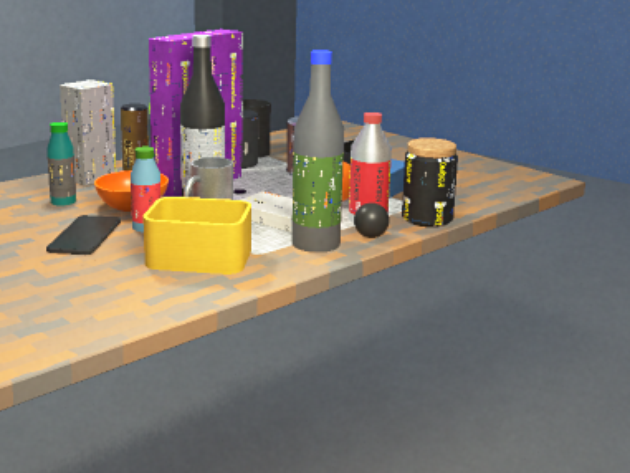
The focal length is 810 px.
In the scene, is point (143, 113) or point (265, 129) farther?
point (265, 129)

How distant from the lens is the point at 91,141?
150.8cm

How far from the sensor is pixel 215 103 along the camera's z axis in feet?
4.384

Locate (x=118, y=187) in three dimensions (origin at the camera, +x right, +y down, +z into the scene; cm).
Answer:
(-35.4, -8.8, 144.8)

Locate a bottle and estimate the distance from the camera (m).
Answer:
(200, 111), 1.328 m

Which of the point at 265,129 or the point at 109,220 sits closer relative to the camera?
the point at 109,220

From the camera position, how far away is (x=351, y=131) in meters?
1.990

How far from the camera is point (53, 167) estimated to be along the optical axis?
4.566 ft

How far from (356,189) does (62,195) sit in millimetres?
515

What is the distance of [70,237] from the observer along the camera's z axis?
1.255m

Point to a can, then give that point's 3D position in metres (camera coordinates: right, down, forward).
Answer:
[133, 133], at (-0.357, -0.203, 1.572)

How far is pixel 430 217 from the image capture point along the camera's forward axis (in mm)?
1354

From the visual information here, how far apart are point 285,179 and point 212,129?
284mm

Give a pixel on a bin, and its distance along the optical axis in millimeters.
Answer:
[197, 238], 1146 millimeters

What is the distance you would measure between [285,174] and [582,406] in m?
1.199

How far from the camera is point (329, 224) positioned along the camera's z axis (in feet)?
4.057

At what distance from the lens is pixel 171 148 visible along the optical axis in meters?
1.420

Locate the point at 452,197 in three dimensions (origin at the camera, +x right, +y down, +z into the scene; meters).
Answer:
(0.228, -0.066, 1.360)

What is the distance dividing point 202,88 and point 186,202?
212 mm

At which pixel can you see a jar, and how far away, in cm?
(429, 182), 133.3 cm
